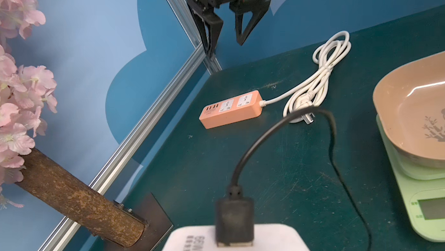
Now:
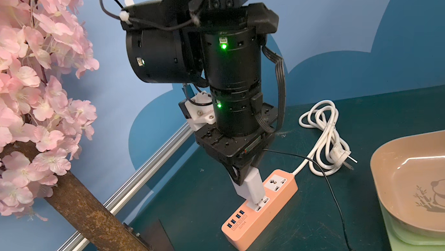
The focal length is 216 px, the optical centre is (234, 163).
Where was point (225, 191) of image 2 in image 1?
[217, 155]
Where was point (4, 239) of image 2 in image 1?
out of view
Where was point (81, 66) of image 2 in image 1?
[22, 21]
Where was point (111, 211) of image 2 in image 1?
[99, 190]
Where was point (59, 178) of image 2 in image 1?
[26, 159]
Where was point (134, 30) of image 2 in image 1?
moved
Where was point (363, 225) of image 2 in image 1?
[366, 168]
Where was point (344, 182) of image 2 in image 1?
[343, 126]
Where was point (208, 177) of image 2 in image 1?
[198, 142]
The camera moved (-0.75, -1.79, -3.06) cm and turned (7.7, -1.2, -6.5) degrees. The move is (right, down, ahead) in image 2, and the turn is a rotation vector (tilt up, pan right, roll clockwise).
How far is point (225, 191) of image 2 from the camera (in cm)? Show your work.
In image 1: (217, 155)
Lens distortion: small
Without the rotation = (217, 155) rotated by (-7.7, 1.2, 6.5) degrees = (221, 182)
Parallax in y = 182 - 191 = -9 px, too small to triangulate
Depth by eye: about 47.6 cm
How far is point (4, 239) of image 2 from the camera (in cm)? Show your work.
In image 1: out of view, so can't triangulate
Depth by eye: about 39.7 cm
